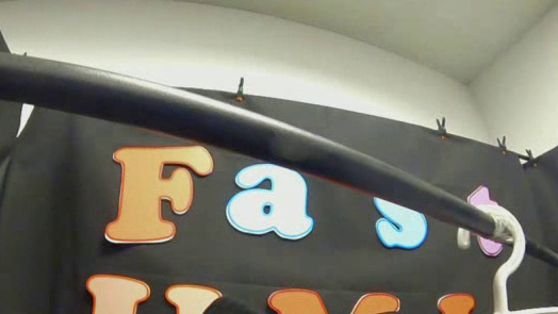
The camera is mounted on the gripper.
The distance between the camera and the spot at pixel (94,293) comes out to 0.656 meters.
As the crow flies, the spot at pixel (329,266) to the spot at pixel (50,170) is 0.819 meters.
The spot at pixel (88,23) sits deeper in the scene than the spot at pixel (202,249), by 0.856 meters.
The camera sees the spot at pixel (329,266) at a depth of 0.818 meters.
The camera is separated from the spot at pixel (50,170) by 0.797 meters.
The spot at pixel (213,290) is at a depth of 0.724 meters.
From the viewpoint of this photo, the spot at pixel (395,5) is 2.035 meters away.
